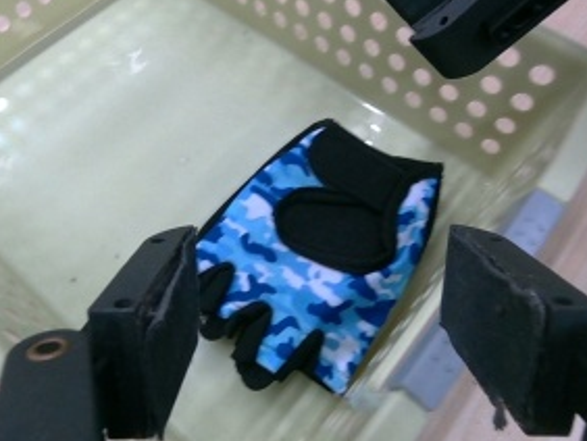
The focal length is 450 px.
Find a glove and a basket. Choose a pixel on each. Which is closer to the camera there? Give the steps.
Glove: at (313, 240), depth ≈ 19.9 cm
Basket: at (73, 105), depth ≈ 25.9 cm
Comparison: 19.9 < 25.9
Answer: glove
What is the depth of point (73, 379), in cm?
6.0
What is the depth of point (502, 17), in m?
0.129
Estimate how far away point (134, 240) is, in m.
0.224
